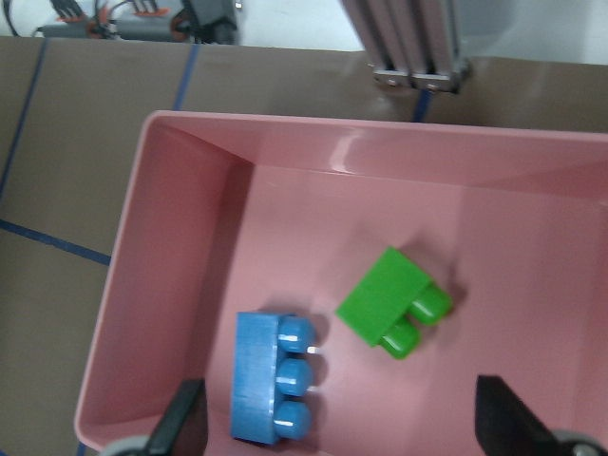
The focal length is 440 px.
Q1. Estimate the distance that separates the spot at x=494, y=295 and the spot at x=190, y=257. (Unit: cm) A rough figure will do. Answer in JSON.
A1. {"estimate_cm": 25}

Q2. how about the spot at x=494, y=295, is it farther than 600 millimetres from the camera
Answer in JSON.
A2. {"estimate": false}

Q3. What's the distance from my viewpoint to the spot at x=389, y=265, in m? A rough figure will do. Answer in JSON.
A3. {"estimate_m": 0.31}

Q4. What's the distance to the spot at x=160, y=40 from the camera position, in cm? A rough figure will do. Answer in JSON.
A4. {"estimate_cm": 54}

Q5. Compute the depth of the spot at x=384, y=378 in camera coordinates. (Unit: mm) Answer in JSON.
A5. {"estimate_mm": 331}

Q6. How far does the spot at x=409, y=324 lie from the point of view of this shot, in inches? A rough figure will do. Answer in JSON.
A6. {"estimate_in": 12}

